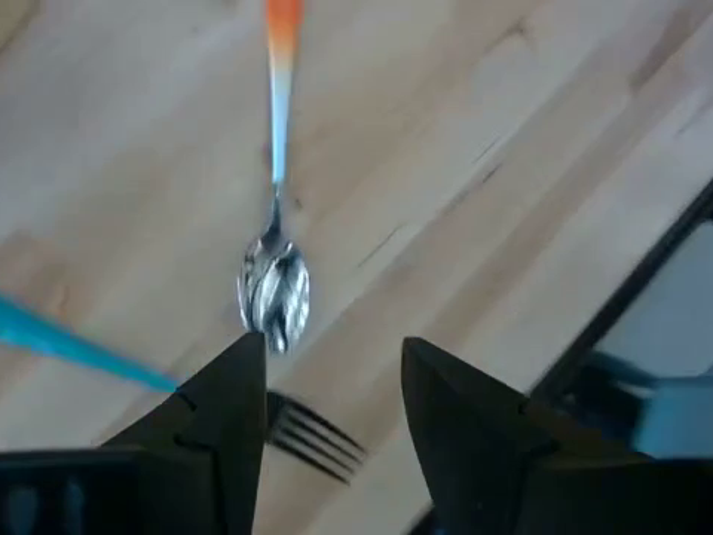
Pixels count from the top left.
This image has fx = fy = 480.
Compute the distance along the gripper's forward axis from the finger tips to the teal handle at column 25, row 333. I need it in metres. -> 0.080 metres along the approach axis.
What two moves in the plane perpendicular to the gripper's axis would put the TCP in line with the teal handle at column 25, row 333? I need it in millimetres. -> Move the gripper 122 millimetres to the left and 36 millimetres down.
